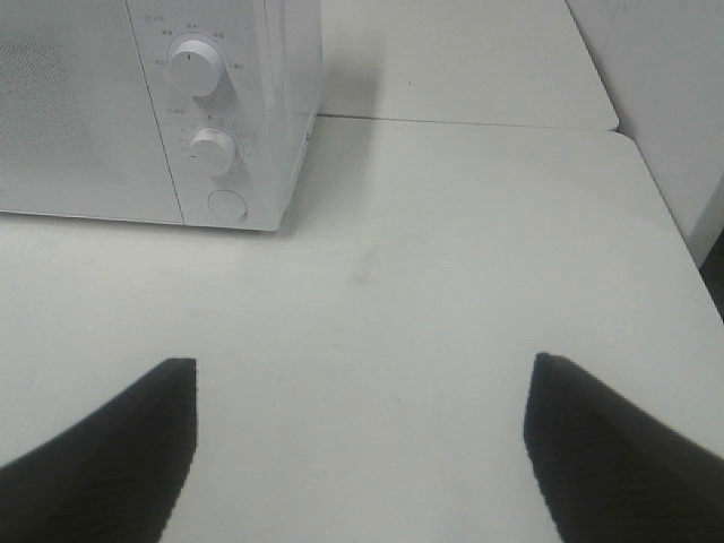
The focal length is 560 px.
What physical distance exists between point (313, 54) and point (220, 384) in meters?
0.40

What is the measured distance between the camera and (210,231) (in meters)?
0.57

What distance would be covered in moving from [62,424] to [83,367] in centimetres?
5.0

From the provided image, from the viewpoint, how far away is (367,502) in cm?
37.4

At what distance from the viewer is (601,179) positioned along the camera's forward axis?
64.5 centimetres

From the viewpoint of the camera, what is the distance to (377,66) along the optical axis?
831 mm

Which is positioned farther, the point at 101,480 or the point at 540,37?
the point at 540,37

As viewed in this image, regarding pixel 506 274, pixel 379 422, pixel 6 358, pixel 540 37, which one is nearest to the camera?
pixel 379 422

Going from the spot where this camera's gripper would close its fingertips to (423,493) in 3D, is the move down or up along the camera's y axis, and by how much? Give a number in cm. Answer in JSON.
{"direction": "down", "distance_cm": 13.1}

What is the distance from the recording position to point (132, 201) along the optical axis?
0.54 meters

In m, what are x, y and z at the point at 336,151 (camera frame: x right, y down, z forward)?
(-0.031, -0.118, 0.676)

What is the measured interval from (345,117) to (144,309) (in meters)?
0.37

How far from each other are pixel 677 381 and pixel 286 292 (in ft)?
1.07

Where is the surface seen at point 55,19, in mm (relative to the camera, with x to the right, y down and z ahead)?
(-224, -168, 417)

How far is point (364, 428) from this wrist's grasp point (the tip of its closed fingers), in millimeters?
308

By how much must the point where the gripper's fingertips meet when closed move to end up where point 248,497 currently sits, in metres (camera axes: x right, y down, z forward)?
(-0.076, 0.132, 0.257)

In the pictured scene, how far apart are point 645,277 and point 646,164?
7.94 inches

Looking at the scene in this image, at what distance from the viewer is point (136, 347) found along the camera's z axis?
0.46m

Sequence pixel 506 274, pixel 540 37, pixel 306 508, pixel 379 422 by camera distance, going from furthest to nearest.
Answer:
pixel 540 37 → pixel 506 274 → pixel 379 422 → pixel 306 508

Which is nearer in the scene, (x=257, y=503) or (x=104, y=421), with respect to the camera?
(x=104, y=421)

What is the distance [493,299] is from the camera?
506 mm

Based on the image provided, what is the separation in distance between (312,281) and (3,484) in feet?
1.46

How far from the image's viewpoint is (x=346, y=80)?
0.80 m

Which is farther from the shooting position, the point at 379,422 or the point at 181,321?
the point at 181,321

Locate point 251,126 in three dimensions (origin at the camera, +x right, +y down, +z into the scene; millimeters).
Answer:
(-91, -102, 465)

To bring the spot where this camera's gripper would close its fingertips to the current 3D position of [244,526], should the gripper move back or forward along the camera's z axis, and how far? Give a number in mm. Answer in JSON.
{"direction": "forward", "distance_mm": 244}

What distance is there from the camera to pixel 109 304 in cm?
49.8
